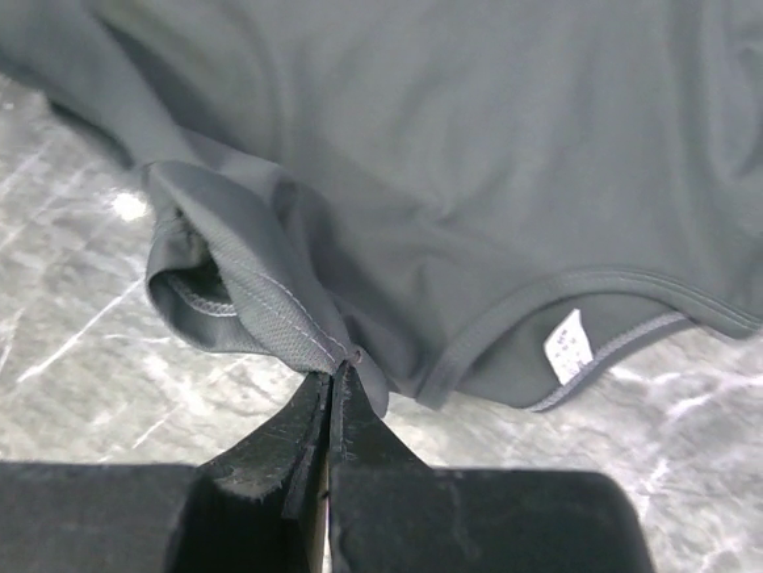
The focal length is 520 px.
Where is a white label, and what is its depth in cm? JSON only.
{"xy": [569, 354], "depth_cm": 24.9}
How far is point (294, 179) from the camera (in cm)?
26.2
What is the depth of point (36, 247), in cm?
32.1
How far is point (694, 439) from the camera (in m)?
0.24
